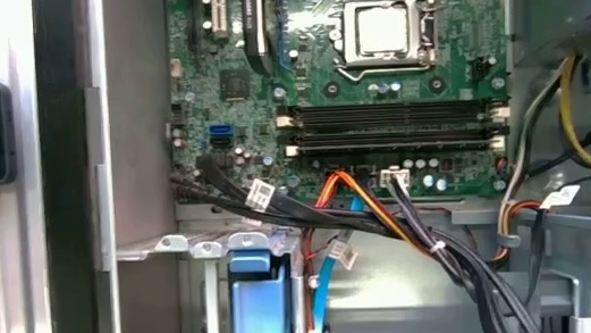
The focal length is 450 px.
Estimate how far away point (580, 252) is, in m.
0.236
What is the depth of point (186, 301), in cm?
35.4
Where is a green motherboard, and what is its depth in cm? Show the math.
Position in the image: (376, 73)
Edge pixels: (170, 72), (505, 72)
Apparent size = 505 - 170 = 335 px
True size ≈ 24.2 cm
Depth = focal length × true size / apparent size = 450 × 24.2 / 335 = 32.5 cm
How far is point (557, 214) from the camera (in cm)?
25.4
